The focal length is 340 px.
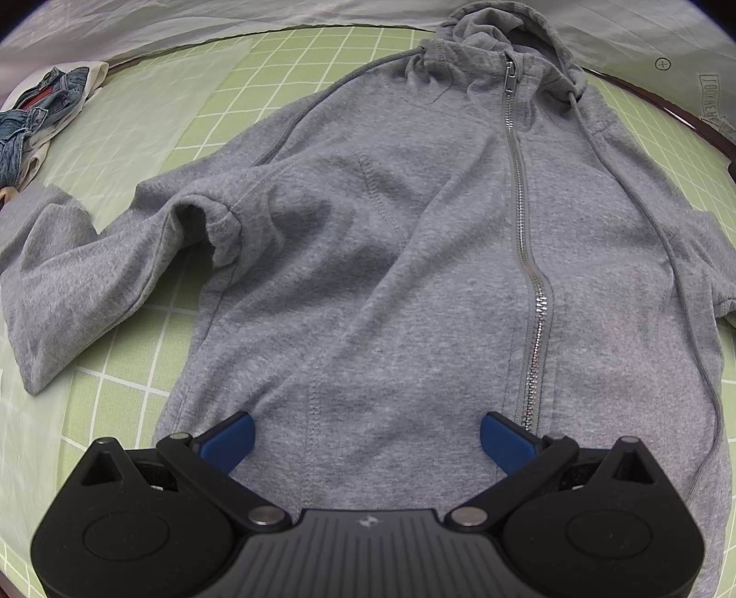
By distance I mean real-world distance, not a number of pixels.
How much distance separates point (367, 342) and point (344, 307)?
26 millimetres

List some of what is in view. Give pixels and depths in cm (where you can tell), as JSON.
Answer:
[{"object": "green checked sheet", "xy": [138, 368]}, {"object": "zipper", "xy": [520, 221], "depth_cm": 19.2}, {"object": "grey zip-up hoodie", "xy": [391, 239], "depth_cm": 18.7}]

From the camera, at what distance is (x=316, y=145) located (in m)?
0.214

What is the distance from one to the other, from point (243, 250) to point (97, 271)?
0.110 meters

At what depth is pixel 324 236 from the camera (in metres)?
0.184

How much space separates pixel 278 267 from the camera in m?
0.190

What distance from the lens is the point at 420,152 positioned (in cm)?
20.2

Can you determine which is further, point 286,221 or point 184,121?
point 184,121

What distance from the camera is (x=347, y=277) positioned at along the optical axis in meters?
0.188

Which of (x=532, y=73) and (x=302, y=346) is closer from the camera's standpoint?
(x=302, y=346)

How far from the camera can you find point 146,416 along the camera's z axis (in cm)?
18.3

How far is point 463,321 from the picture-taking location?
17.2 cm

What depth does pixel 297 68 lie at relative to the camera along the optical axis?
333mm

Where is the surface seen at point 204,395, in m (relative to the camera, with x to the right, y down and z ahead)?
(-0.087, 0.032, 0.166)

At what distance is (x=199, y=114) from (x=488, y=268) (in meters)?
0.369

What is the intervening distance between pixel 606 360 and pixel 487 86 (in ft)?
0.852

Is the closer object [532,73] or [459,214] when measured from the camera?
[459,214]

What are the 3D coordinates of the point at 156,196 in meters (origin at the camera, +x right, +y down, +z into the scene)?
(-0.152, -0.101, 0.200)
